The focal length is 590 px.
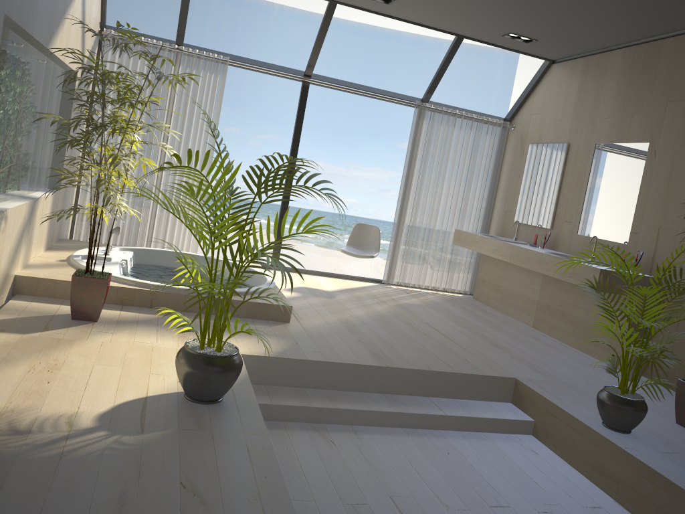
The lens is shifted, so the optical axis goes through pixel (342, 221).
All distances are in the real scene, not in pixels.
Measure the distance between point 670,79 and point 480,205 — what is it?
100 inches

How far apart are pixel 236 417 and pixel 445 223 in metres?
4.67

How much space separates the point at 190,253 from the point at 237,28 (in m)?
11.8

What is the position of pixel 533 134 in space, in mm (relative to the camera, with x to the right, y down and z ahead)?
(2104, -954, 6525)

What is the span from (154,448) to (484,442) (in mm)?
2038

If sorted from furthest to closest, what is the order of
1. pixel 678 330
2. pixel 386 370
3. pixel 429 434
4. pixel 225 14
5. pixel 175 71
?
1. pixel 225 14
2. pixel 175 71
3. pixel 678 330
4. pixel 386 370
5. pixel 429 434

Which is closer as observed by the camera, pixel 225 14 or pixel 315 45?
pixel 315 45

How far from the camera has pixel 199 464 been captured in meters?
2.10

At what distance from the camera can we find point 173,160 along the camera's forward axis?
5.96 meters

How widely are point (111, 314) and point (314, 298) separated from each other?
202 cm

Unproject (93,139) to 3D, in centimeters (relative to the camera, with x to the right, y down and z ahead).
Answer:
(-143, -47, 340)

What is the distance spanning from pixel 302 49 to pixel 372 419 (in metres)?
14.4

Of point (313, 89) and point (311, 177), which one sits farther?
point (313, 89)

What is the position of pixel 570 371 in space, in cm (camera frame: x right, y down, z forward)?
(167, 110, 435)

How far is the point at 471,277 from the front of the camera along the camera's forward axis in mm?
6997

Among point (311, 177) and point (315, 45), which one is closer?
point (311, 177)

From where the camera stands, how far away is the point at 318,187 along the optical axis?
16849mm

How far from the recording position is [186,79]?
5907 mm

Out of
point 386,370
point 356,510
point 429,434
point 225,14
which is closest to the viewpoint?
point 356,510

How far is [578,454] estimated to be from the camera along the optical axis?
3.28m

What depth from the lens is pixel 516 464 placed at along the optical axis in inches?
126

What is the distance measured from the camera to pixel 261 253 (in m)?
2.48

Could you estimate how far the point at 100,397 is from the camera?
2492 millimetres
